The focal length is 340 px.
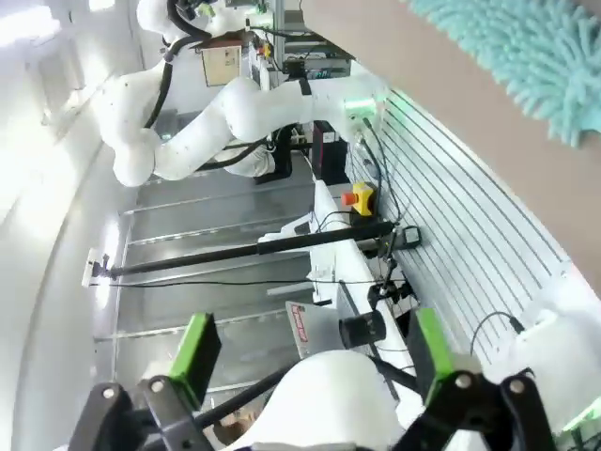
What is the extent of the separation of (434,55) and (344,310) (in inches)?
33.31

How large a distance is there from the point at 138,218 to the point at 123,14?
328.0 centimetres

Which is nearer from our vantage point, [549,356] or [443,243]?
[549,356]

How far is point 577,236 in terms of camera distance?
0.721ft

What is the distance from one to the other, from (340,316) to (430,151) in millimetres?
661

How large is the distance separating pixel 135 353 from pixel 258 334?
1115mm

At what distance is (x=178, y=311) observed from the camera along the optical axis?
2.922 metres

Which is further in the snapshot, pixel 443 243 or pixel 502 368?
pixel 443 243

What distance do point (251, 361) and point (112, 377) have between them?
1218mm

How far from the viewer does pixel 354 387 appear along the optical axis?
285 mm

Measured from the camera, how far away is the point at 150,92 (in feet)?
2.551

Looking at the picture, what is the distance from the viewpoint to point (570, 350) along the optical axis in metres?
0.284

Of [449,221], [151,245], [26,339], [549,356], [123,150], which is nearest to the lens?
[549,356]

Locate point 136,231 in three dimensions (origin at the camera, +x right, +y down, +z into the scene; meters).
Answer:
(-1.868, -0.011, 3.563)

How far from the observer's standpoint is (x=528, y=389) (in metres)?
0.076

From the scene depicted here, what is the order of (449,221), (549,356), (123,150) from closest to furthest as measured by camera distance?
(549,356), (449,221), (123,150)

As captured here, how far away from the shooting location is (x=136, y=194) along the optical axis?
13.176 ft

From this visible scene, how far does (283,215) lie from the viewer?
153.90 inches

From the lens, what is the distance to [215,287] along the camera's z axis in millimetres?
3155

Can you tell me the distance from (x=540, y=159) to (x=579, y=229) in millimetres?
74

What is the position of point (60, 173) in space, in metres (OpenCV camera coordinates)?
(-2.022, -0.500, 2.327)

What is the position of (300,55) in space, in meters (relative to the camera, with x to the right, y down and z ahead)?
(0.006, -1.308, 2.276)

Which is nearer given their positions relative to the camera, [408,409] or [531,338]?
[531,338]
